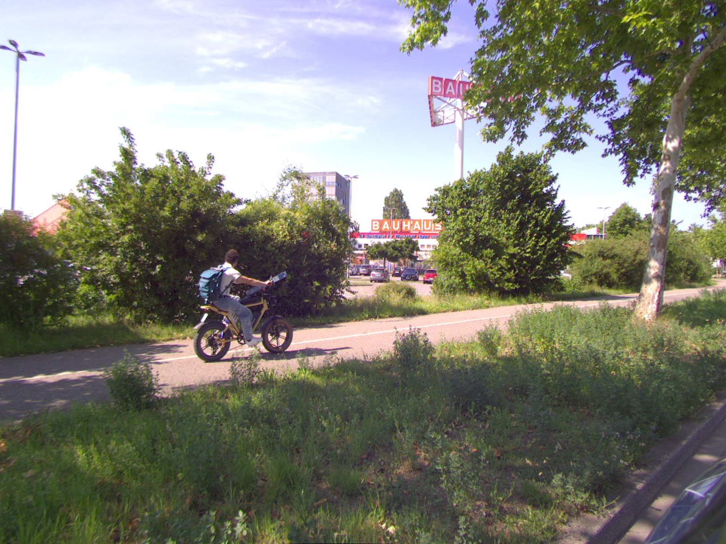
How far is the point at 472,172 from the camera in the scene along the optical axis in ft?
72.8

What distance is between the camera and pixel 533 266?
67.7 feet

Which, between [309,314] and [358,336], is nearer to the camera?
[358,336]

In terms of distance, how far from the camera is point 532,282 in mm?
20247

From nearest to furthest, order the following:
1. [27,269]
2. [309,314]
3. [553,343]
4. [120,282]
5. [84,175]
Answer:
[553,343] < [27,269] < [84,175] < [120,282] < [309,314]

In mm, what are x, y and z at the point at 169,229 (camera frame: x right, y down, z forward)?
(-4068, -858, 9271)

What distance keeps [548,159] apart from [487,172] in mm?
2741

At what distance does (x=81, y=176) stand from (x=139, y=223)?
57.8 inches

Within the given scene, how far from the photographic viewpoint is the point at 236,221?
1013cm

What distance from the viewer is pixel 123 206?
8605 mm

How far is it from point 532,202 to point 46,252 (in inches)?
725

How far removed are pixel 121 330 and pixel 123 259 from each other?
1413 mm

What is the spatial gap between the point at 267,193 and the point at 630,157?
10677mm

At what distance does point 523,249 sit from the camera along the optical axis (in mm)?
19654

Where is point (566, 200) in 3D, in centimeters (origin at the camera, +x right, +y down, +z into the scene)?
(944, -320, 2142)

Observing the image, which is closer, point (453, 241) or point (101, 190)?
point (101, 190)

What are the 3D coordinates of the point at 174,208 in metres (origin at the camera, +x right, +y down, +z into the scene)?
(-3.99, -1.28, 9.27)

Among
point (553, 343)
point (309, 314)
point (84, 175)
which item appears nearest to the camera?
point (553, 343)

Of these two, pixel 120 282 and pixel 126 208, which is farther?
pixel 120 282

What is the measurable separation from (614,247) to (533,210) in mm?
11360

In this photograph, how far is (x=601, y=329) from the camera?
7137 mm

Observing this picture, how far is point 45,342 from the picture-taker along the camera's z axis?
738cm

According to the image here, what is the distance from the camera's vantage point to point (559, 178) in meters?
20.6
